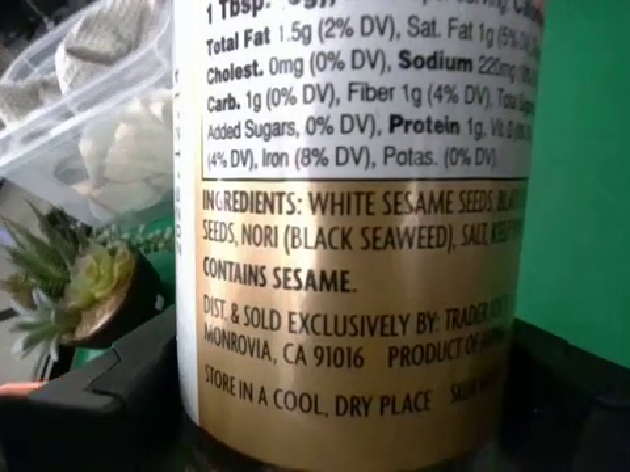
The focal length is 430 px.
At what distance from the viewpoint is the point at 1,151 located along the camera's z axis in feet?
1.225

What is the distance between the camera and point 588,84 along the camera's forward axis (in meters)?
0.333

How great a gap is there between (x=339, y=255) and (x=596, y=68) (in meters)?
0.374

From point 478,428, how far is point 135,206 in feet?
1.448

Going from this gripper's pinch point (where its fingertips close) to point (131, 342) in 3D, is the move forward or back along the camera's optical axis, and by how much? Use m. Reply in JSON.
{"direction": "back", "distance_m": 0.036}

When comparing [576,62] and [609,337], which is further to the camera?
[576,62]

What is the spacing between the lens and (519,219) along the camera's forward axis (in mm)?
71

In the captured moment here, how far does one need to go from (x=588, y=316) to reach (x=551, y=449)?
0.216 metres

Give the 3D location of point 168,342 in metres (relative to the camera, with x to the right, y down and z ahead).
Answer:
(-0.026, 0.019, 0.075)

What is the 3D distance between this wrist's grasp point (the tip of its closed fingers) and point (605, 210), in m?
0.248

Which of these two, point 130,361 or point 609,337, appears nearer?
point 130,361

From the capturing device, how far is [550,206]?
0.963 feet

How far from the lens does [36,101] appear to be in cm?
39.6

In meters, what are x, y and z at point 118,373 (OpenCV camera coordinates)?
(-0.030, 0.021, 0.062)

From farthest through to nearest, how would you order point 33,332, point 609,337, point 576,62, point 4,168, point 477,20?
point 4,168
point 576,62
point 33,332
point 609,337
point 477,20

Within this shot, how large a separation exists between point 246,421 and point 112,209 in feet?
1.443

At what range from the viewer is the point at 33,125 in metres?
0.357

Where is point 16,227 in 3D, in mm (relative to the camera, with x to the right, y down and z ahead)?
(-264, -8, 355)

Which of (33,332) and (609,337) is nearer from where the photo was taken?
(609,337)

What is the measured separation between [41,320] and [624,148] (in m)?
0.435

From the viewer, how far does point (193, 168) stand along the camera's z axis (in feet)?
0.211

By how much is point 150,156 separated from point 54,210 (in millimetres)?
104

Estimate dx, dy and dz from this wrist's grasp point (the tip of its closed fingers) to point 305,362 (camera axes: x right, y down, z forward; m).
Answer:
(-0.003, -0.003, -0.052)

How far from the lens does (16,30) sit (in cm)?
409.2

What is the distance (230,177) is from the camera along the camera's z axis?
0.196 ft

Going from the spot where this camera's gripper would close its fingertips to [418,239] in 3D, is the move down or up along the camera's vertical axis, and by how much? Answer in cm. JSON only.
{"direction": "up", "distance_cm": 2.0}

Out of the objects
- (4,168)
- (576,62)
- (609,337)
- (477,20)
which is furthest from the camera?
(4,168)
